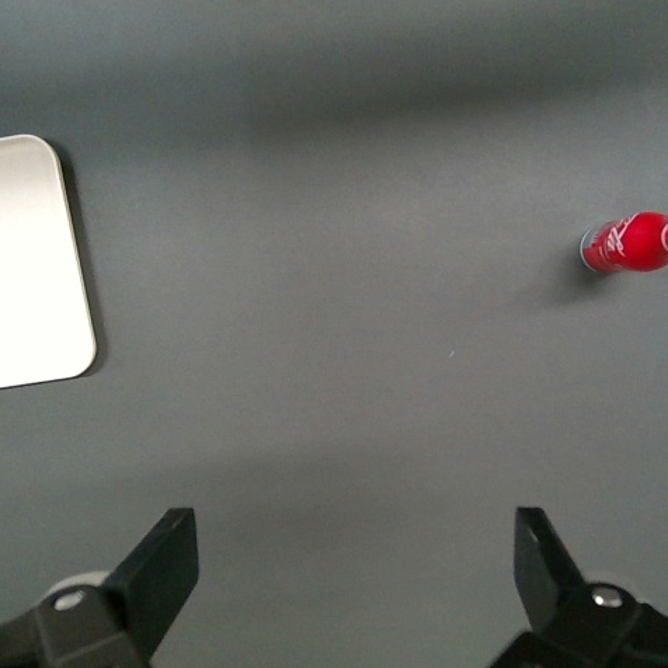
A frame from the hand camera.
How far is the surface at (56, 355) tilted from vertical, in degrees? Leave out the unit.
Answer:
90
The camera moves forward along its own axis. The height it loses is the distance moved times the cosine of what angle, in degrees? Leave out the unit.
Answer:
8
